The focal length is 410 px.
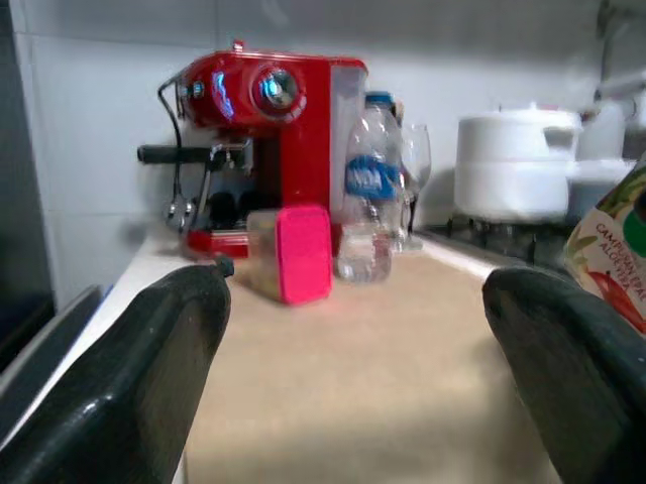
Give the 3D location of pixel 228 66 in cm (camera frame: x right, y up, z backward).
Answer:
(-11.3, 20.1, -46.9)

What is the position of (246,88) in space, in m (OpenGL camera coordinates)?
(-0.093, 0.178, -0.476)

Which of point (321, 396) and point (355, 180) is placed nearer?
point (321, 396)

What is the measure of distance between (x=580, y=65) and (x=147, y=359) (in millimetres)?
1079

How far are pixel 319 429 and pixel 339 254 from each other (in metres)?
0.256

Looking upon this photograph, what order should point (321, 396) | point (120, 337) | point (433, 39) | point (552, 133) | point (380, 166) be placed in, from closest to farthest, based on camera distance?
point (120, 337), point (321, 396), point (380, 166), point (552, 133), point (433, 39)

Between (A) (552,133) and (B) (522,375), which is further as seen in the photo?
(A) (552,133)

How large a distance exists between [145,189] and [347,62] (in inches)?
14.35

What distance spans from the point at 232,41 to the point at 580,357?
26.99 inches

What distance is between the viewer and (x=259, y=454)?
0.199 metres

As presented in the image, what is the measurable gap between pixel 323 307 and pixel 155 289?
12.07 inches

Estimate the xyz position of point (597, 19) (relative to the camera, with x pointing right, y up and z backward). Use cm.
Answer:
(58.2, 47.3, -86.7)

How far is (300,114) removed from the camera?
494mm

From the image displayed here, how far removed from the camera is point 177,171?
0.558 meters

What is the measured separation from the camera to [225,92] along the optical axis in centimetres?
47.1

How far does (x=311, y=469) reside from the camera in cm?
20.0

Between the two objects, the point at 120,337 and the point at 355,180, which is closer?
the point at 120,337

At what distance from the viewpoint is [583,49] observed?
2.860 feet

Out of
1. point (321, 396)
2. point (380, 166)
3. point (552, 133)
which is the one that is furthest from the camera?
point (552, 133)

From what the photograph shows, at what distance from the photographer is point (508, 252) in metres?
0.547

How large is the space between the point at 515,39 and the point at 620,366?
936mm

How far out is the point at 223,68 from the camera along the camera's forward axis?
468mm

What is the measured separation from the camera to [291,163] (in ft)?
1.654
